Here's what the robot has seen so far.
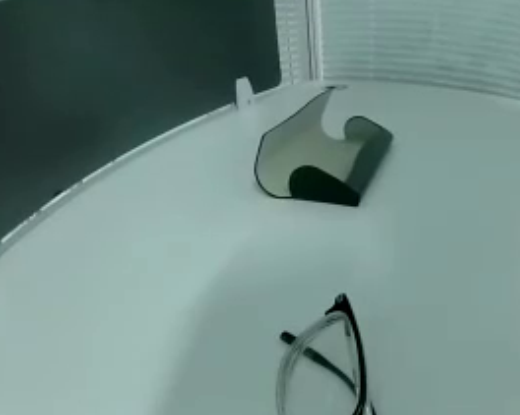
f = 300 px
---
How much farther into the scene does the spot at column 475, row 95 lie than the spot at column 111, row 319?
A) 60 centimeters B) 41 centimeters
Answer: B
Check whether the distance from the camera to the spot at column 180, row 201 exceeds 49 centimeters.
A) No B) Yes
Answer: A
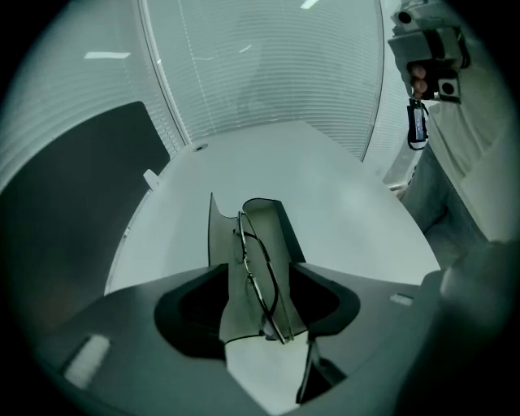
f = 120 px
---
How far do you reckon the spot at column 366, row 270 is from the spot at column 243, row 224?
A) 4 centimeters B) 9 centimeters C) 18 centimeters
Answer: C
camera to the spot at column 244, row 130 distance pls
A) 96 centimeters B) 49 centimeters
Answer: B
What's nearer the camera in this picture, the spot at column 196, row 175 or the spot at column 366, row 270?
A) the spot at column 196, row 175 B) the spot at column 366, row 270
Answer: B
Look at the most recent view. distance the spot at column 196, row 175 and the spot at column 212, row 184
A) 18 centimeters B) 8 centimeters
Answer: B
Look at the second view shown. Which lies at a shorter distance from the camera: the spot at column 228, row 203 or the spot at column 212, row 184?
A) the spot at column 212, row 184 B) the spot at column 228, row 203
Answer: B
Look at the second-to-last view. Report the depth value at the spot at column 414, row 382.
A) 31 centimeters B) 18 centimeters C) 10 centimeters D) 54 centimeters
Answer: C
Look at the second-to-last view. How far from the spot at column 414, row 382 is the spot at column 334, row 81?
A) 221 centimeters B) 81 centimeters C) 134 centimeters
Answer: B
